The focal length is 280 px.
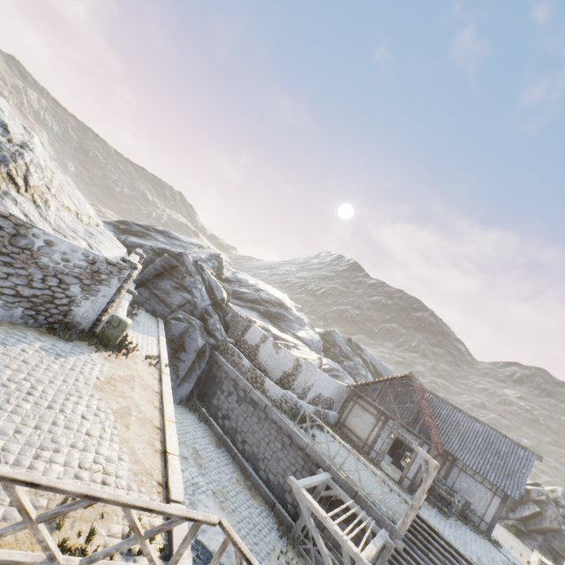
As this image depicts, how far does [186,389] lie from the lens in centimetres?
1748

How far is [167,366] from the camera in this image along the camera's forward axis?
469 inches

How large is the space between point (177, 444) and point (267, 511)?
841 centimetres

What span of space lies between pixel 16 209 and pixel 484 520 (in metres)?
30.3

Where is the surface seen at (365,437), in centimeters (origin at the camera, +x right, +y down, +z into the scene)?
(542, 1006, 1834)

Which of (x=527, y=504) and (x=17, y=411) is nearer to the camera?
(x=17, y=411)

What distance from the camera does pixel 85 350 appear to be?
9609 millimetres

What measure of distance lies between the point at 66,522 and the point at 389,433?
17668 mm

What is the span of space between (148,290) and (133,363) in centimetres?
1021

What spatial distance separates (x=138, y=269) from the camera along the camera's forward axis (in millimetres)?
11023

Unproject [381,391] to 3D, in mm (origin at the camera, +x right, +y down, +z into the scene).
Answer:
(6581, 7224, 18719)

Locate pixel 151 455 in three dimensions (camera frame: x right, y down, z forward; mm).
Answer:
(-3212, 4229, 6922)

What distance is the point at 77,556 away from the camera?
4078mm

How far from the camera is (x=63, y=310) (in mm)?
9547

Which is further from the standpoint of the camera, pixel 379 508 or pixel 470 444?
pixel 470 444

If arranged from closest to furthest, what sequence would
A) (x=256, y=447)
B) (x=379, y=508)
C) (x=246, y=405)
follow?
(x=379, y=508) < (x=256, y=447) < (x=246, y=405)

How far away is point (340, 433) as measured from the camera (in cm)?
1873

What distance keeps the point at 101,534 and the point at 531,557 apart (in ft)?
88.5

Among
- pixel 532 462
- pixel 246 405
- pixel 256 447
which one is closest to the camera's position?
pixel 256 447

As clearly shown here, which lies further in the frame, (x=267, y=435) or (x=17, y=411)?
(x=267, y=435)

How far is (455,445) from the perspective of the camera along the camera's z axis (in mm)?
19750

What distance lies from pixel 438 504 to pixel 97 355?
19626 mm

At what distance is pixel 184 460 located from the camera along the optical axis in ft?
42.1
